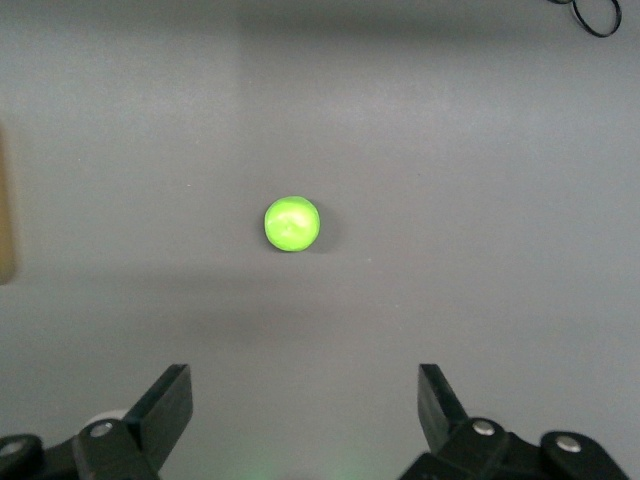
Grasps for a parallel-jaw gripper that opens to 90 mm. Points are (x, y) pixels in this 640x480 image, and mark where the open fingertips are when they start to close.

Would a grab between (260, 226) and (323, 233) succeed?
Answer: Yes

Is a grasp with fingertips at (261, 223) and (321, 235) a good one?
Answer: Yes

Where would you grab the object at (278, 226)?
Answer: [[265, 206], [319, 239]]

